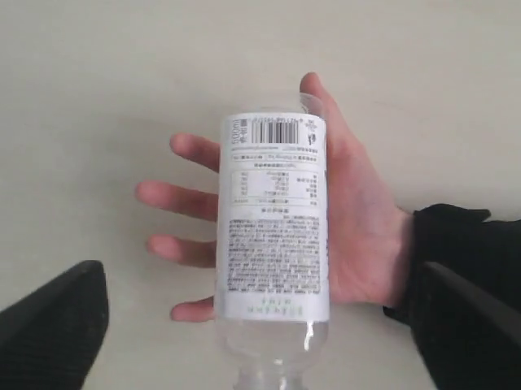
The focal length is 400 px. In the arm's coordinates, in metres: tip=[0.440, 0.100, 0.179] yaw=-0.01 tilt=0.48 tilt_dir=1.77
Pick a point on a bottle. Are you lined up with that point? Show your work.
Bottle: at (275, 228)
Where the gripper would land: (265, 270)
Gap right in the image ~ 0.004 m
Gap up in the image ~ 0.016 m
Image right, in the arm's axes = (cos(yaw), sin(yaw)) = (cos(-0.01), sin(-0.01)) = (1.000, -0.010)
Image up, in the arm's axes = (-sin(yaw), cos(yaw)) = (0.010, 1.000)
Move = gap right * image right + gap up * image up = 0.004 * (1.000, -0.010) + 0.016 * (0.010, 1.000) = (0.004, 0.016) m
New position = tip + move = (0.440, 0.100) + (0.004, 0.016) = (0.444, 0.116) m
Length of the move = sqrt(0.004**2 + 0.016**2) = 0.016 m
Lined up (within 0.02 m)? 0.016 < 0.02, so yes
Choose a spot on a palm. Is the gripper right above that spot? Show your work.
Palm: at (362, 236)
Where the gripper would land: (265, 270)
Gap right in the image ~ 0.049 m
Gap up in the image ~ 0.012 m
Image right, in the arm's axes = (cos(yaw), sin(yaw)) = (cos(-0.01), sin(-0.01)) = (1.000, -0.010)
Image up, in the arm's axes = (-sin(yaw), cos(yaw)) = (0.010, 1.000)
Move = gap right * image right + gap up * image up = 0.049 * (1.000, -0.010) + 0.012 * (0.010, 1.000) = (0.049, 0.012) m
New position = tip + move = (0.440, 0.100) + (0.049, 0.012) = (0.489, 0.112) m
Length of the move = sqrt(0.049**2 + 0.012**2) = 0.050 m
Lined up (within 0.02 m)? 0.050 >= 0.02, so no
